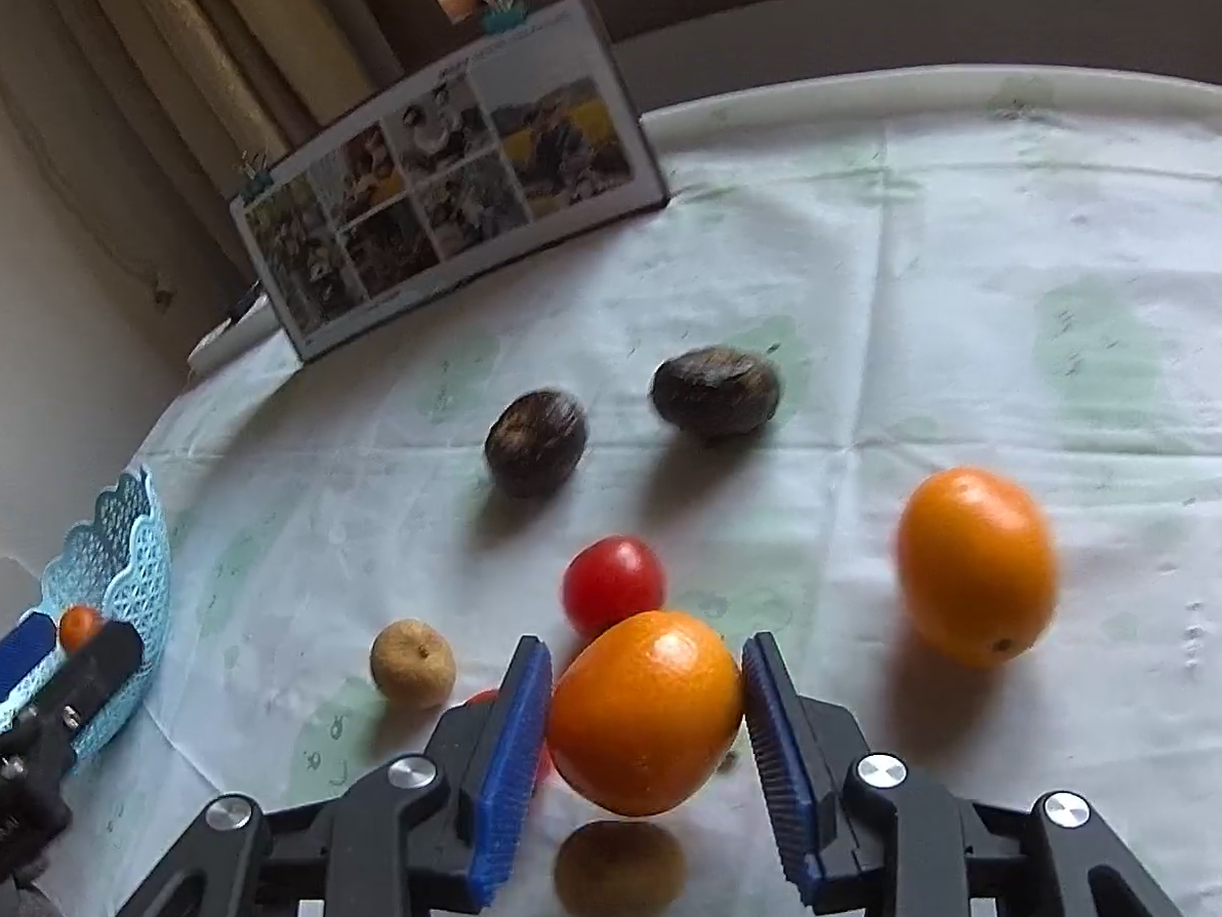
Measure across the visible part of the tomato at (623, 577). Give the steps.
Physical span ≈ 2.8 cm
Endpoints: (562, 605), (659, 561)
Span in the image = √((659 − 562)² + (605 − 561)²) = 107 px
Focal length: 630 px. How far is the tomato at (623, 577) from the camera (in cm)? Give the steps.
Distance from the camera = focal length × physical span / span in the image = 630 × 2.8 / 107 = 16.5 cm
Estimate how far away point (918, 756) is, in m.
0.119
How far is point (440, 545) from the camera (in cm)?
22.3
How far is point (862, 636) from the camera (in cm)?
14.2
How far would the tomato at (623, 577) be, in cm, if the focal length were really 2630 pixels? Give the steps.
Distance from the camera = focal length × physical span / span in the image = 2630 × 2.8 / 107 = 68.8 cm
